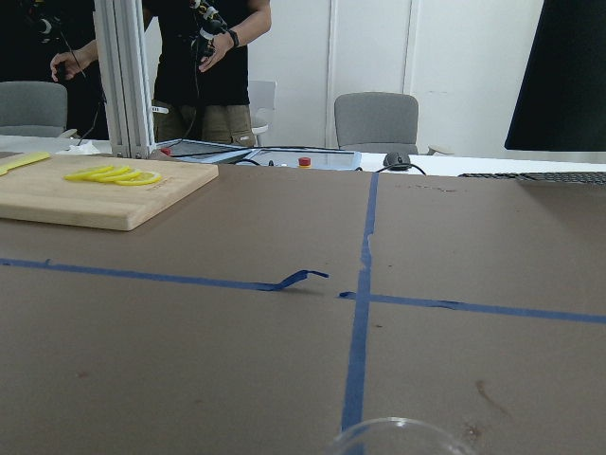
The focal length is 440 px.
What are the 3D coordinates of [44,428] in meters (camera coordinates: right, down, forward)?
(-0.123, 0.097, 0.207)

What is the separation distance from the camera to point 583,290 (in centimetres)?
34.5

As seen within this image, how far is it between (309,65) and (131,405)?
8.000 ft

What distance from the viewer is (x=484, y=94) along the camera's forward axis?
2.373 metres

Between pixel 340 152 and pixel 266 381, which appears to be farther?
pixel 340 152

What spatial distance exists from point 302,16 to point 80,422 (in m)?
2.483

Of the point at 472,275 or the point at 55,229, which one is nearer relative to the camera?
the point at 472,275

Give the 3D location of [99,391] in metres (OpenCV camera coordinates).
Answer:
(-0.108, 0.088, 0.232)

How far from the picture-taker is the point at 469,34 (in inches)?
89.88

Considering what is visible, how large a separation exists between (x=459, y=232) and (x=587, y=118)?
41.9 cm

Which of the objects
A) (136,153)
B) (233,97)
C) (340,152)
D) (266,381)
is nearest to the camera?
(266,381)

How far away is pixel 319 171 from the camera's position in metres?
0.699

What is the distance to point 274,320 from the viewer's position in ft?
0.976

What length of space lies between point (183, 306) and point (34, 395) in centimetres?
10.5

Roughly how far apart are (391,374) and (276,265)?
0.515 feet

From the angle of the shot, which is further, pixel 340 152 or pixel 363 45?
pixel 363 45

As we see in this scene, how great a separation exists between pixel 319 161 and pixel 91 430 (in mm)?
935

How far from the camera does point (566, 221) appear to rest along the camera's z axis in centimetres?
49.8

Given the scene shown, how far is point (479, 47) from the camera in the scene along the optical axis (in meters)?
2.299

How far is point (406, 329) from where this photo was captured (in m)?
0.292

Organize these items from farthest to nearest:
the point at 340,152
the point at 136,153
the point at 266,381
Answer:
1. the point at 340,152
2. the point at 136,153
3. the point at 266,381

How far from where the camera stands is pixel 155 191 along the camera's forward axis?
51.5 cm

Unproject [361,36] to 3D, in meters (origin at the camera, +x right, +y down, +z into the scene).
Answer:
(0.307, -1.020, 2.357)
